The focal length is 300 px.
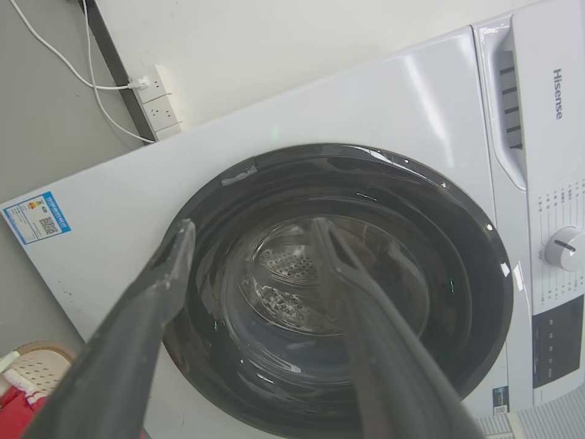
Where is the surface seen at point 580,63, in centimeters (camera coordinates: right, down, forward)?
(33.0, -17.8, 35.1)

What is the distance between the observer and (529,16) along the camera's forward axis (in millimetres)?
328

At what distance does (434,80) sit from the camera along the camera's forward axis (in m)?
0.354

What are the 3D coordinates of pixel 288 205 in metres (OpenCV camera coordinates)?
(-0.005, -0.019, 0.383)

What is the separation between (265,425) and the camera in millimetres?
500

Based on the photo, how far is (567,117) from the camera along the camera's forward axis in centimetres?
37.6

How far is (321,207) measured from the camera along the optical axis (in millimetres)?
387

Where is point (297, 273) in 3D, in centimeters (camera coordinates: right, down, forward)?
(0.8, 8.6, 48.8)

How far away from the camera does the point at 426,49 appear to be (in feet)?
1.132

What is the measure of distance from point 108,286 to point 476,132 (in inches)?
23.48

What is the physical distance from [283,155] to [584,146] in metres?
0.376

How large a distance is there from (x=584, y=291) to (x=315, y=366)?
43.4cm

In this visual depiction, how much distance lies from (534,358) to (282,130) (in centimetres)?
54.0

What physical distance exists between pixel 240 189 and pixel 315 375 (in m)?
0.357

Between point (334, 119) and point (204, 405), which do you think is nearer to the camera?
point (334, 119)

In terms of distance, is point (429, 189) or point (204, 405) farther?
point (204, 405)

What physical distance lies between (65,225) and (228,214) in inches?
12.10

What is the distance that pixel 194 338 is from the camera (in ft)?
1.516

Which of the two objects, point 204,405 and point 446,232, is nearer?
point 446,232

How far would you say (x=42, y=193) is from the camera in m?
0.440

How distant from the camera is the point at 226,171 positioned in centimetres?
38.5
